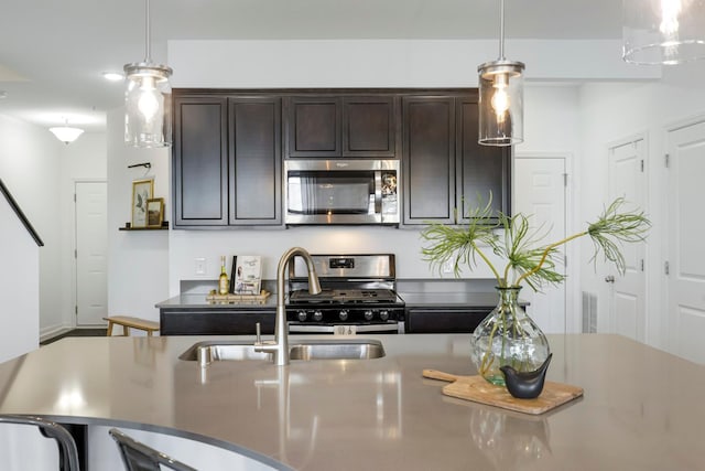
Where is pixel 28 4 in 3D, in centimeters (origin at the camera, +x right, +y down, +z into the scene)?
(-186, -132, 343)

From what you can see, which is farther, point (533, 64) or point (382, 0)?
point (533, 64)

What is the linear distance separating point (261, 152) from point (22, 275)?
232cm

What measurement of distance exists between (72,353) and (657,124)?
423cm

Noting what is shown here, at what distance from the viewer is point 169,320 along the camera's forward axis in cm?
376

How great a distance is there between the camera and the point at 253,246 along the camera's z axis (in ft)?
14.2

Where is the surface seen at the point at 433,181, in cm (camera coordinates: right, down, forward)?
(56, -37, 415)

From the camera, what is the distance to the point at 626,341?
245 cm

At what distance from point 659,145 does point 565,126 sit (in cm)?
133

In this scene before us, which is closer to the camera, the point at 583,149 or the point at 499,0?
the point at 499,0

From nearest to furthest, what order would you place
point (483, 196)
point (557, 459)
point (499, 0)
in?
1. point (557, 459)
2. point (499, 0)
3. point (483, 196)

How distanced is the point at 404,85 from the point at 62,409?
10.7ft

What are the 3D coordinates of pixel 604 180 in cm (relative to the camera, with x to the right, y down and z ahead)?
(224, -49, 534)

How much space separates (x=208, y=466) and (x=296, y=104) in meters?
2.88

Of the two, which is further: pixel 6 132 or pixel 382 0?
pixel 6 132

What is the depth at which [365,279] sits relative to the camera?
14.1ft

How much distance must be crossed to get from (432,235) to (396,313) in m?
0.78

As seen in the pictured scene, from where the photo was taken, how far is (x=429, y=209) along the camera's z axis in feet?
13.6

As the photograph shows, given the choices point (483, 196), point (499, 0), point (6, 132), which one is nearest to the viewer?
point (499, 0)

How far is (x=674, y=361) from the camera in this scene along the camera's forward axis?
2086mm

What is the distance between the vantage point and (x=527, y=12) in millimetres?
3660

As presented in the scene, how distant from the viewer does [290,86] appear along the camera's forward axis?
4203 millimetres

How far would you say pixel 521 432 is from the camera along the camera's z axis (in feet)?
4.47
